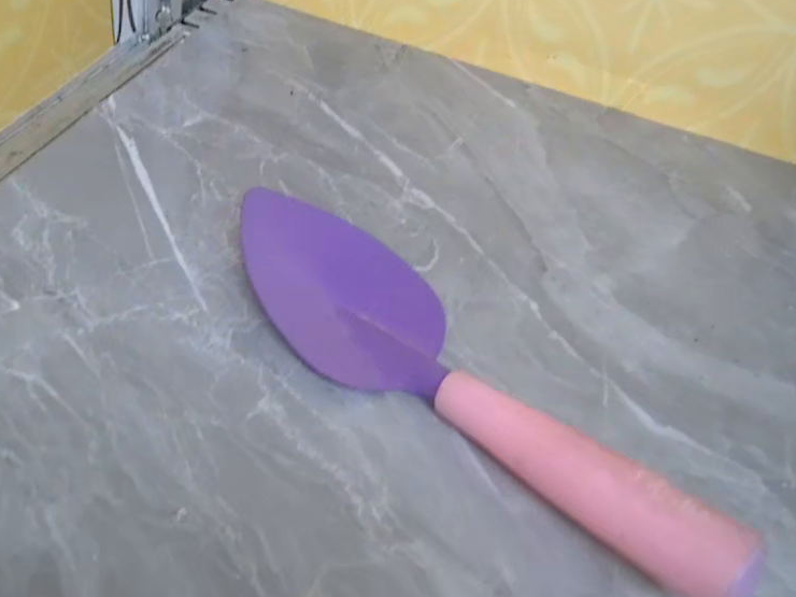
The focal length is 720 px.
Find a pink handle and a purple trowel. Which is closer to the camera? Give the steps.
Pink handle: pixel (636, 512), depth ≈ 20.5 cm
Purple trowel: pixel (349, 301), depth ≈ 29.1 cm
Depths: 20.5 < 29.1
Answer: pink handle
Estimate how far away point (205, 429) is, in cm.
24.3
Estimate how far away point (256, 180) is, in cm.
35.5
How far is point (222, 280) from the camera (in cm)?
29.9
